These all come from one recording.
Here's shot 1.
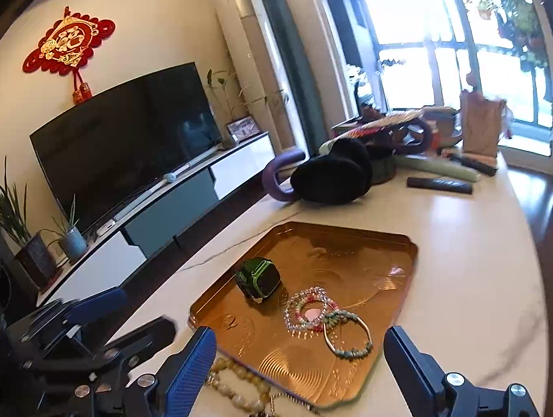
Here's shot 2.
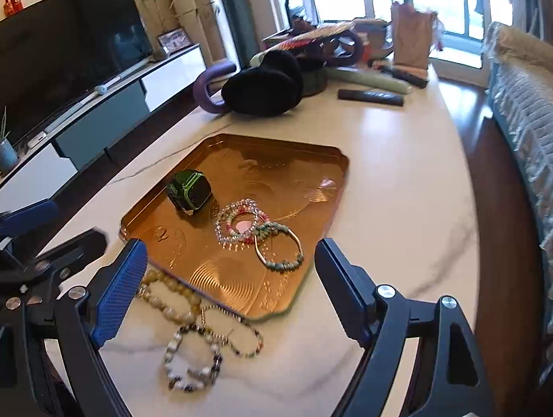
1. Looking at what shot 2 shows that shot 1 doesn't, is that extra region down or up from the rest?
down
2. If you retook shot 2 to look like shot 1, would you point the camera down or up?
up
